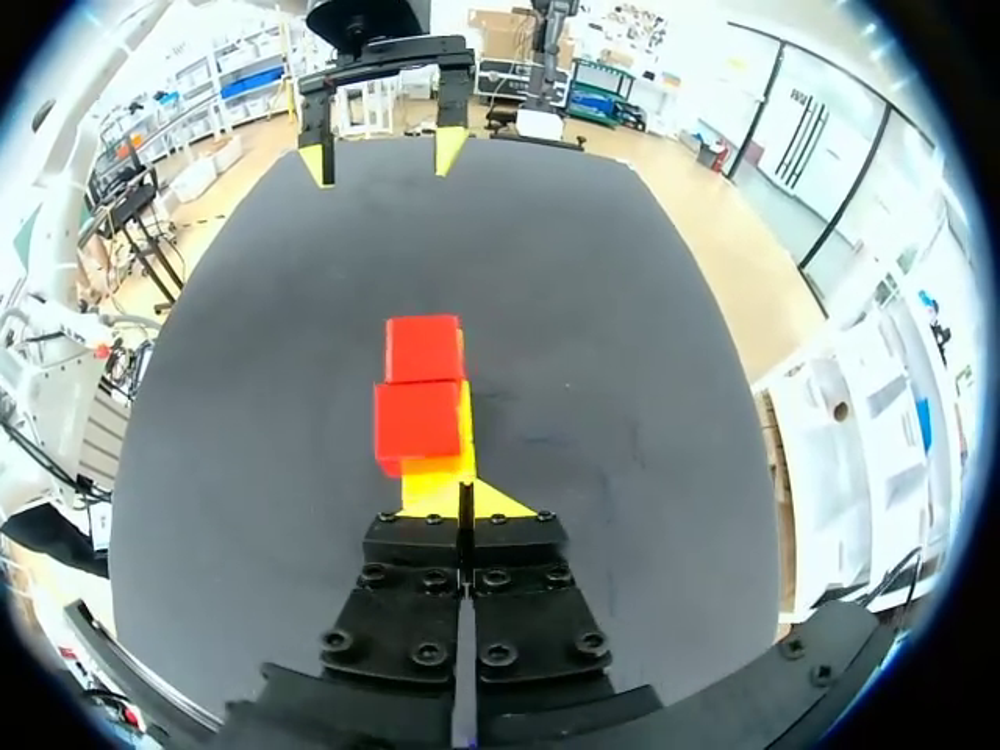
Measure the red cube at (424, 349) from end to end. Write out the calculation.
True span ≈ 3.0 cm
Endpoints: (387, 350), (462, 348)
Span in pixels = √((462 - 387)² + (350 - 348)²) = 75 px
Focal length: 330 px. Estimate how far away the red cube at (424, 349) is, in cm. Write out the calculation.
Depth = focal length · true span / span in pixels = 330 · 3.0 / 75 = 13.2 cm
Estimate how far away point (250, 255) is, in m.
0.313
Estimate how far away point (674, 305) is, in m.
0.324
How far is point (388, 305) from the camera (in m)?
0.287
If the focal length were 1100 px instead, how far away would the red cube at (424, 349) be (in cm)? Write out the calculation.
Depth = focal length · true span / span in pixels = 1100 · 3.0 / 75 = 44.0 cm
